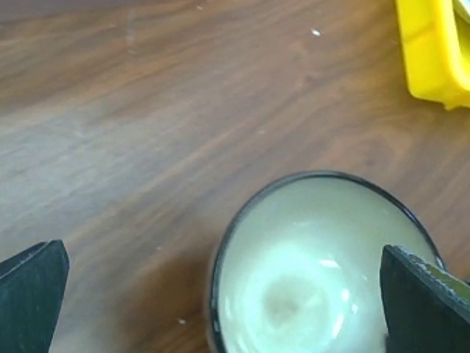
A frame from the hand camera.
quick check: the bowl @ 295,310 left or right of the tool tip Right
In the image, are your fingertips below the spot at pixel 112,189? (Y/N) Y
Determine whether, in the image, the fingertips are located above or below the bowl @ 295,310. Above
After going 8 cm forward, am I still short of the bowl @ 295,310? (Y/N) N
